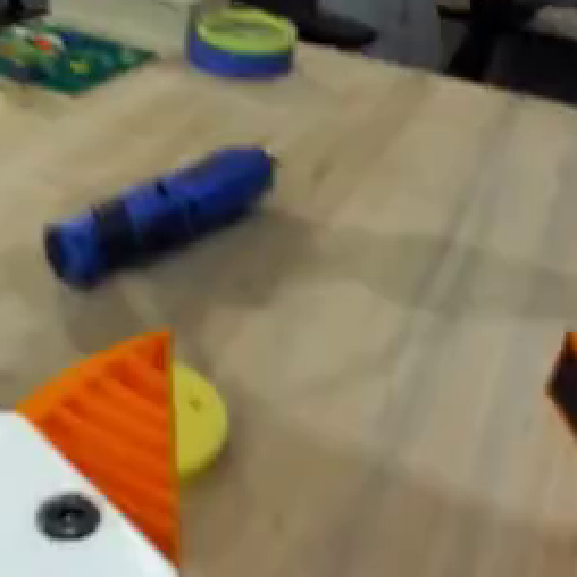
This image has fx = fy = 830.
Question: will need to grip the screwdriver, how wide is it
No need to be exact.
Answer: 50 mm

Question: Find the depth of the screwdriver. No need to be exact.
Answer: 543 mm

